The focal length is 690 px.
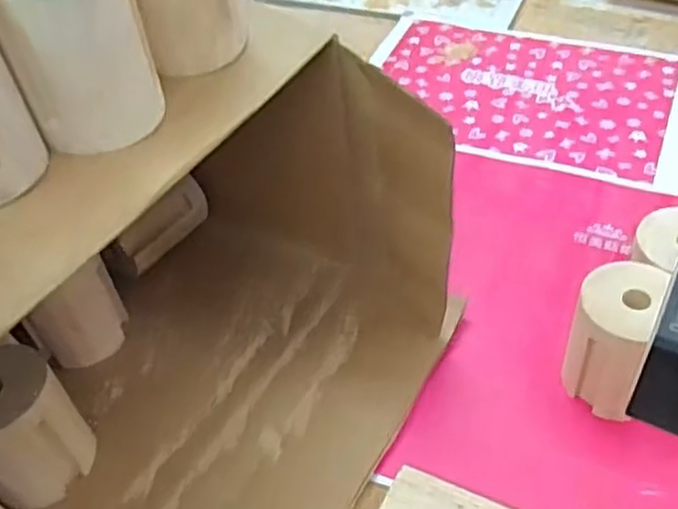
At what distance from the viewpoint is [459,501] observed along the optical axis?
0.455 meters

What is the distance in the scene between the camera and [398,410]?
54.4 cm

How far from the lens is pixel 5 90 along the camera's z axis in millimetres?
384

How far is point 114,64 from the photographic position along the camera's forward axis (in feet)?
1.326

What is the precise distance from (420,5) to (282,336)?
0.615 metres

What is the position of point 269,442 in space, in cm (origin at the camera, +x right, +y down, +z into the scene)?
(-5.4, 14.7, 53.2)

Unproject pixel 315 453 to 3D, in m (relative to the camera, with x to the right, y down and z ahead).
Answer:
(-0.018, 0.153, 0.522)

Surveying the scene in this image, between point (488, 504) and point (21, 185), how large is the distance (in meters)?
0.352

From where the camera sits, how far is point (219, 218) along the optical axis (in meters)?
0.690

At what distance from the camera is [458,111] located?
0.834 m

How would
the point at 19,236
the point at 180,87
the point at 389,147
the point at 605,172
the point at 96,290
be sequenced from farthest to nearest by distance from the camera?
1. the point at 605,172
2. the point at 96,290
3. the point at 389,147
4. the point at 180,87
5. the point at 19,236

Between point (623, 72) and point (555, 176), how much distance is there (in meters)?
0.227

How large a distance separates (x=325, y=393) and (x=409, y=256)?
0.133 metres

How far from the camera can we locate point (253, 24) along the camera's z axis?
50.4cm

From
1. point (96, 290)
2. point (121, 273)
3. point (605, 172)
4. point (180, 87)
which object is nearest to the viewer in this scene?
point (180, 87)

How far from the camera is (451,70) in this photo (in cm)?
90.3

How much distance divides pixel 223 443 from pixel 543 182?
42.9 cm

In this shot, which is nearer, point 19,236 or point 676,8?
point 19,236

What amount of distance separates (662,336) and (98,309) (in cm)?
49.1

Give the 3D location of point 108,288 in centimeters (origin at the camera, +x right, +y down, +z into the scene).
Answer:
(-20.0, 3.0, 61.0)

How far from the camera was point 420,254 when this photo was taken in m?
0.555

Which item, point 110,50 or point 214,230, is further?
point 214,230

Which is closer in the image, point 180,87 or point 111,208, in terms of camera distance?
point 111,208
